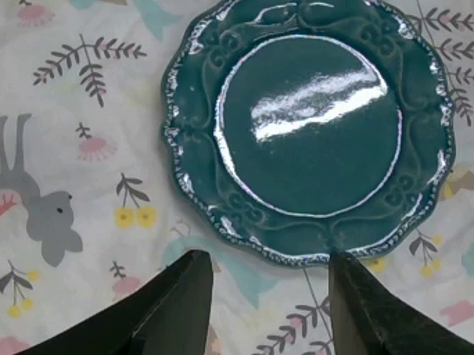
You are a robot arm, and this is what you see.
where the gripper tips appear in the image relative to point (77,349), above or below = above
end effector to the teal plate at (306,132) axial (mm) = 198
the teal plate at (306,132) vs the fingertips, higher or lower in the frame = higher
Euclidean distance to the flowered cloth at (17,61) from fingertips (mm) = 297
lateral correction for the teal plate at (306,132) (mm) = 20 to the right
